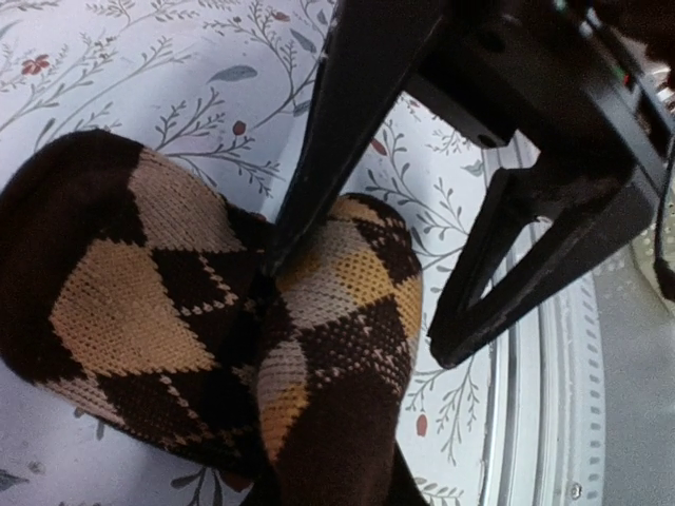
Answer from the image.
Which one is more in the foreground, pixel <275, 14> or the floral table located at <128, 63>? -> The floral table located at <128, 63>.
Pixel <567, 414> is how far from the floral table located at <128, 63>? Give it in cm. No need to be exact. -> 29 centimetres.
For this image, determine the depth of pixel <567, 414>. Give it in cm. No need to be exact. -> 16 centimetres.
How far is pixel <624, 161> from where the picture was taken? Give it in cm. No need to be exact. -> 7 centimetres.
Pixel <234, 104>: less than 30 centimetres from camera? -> Yes.
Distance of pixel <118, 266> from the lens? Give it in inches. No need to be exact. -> 3 inches.
